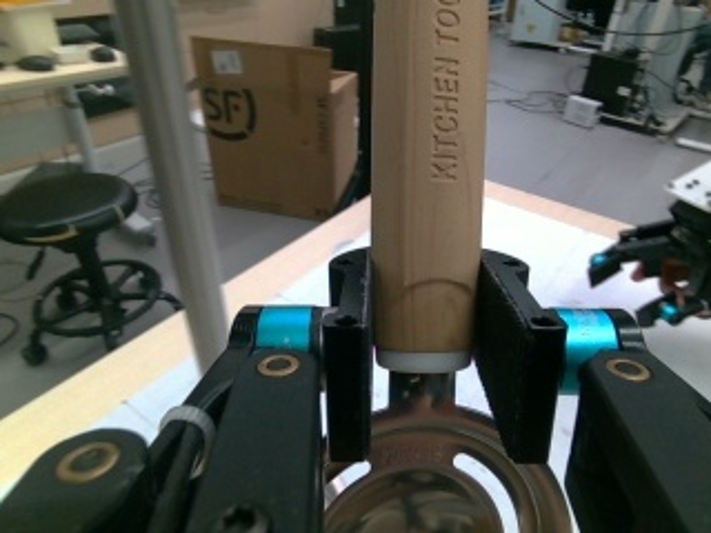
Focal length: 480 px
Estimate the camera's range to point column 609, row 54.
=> Relative to the camera, point column 609, row 54 sits at a depth of 2.89 m.
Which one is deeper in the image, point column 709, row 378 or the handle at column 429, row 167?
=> Of the handle at column 429, row 167 and point column 709, row 378, the one farther from the camera is point column 709, row 378.
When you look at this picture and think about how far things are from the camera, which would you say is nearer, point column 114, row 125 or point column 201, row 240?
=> Comparing point column 114, row 125 and point column 201, row 240, the smaller distance from the camera belongs to point column 201, row 240.
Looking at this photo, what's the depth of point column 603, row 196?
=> The camera is separated from point column 603, row 196 by 2.23 m.
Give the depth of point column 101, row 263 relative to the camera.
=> Judging by eye, point column 101, row 263 is 1.30 m from the camera.
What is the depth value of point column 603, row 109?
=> Seen from the camera, point column 603, row 109 lies at a depth of 3.03 m.
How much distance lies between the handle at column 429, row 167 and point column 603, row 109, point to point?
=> The 3D distance between the handle at column 429, row 167 and point column 603, row 109 comes to 3.49 m.
